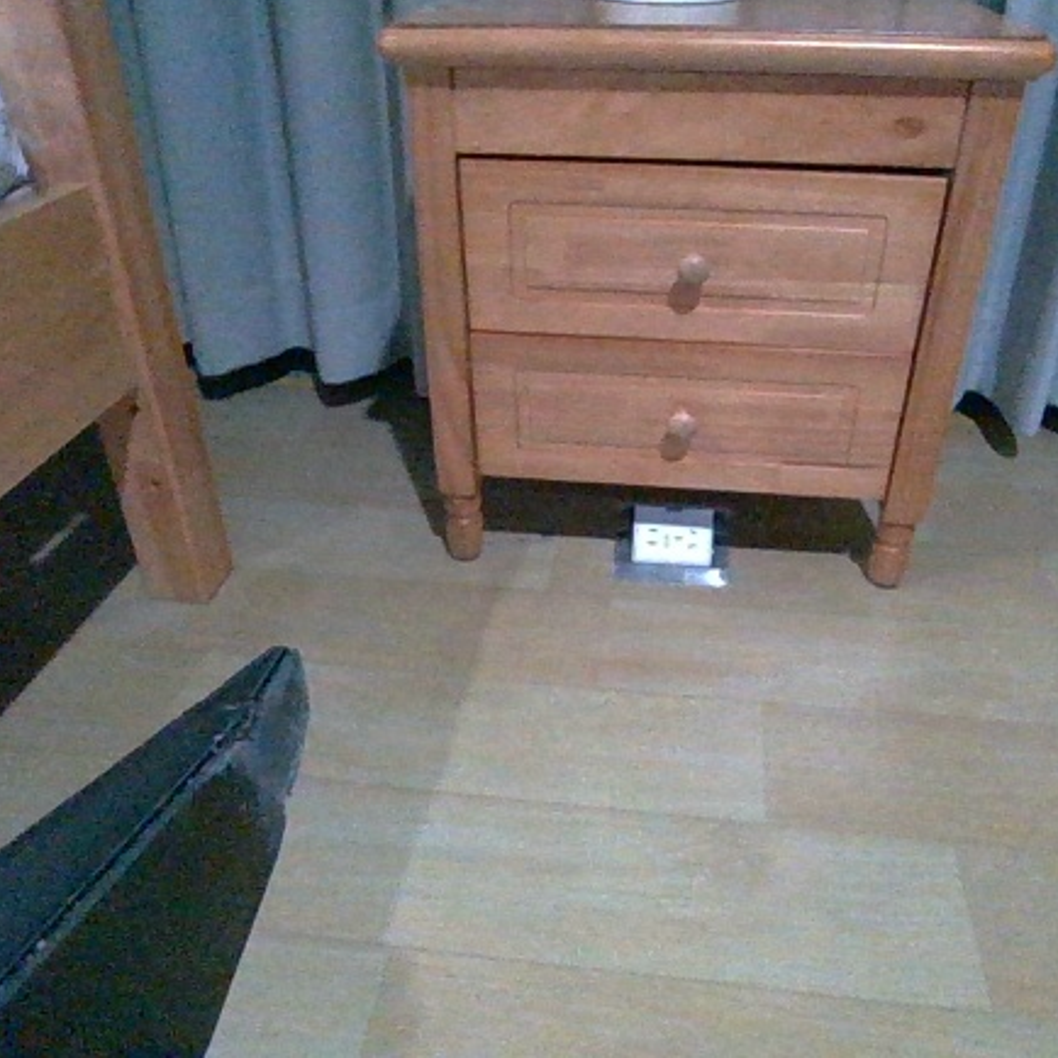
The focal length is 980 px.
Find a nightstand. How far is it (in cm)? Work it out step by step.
Pixel: (708, 218)
Endpoints: (423, 259), (976, 294)
Span in the image = √((976 - 423)² + (294 - 259)²) = 554 px
Physical span ≈ 44.2 cm
Distance = focal length · physical span / span in the image = 980 · 44.2 / 554 = 78.2 cm
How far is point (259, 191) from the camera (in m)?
1.140
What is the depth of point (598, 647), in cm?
86.4
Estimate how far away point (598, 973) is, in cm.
60.8
